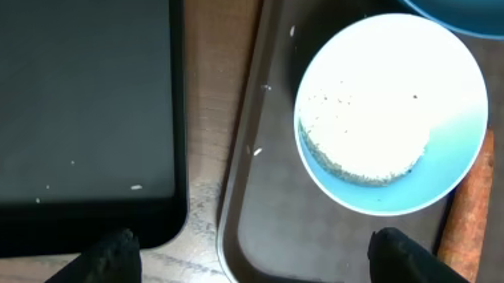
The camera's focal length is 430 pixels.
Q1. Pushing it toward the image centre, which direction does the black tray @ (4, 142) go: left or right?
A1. right

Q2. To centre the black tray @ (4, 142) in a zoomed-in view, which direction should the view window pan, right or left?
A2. left

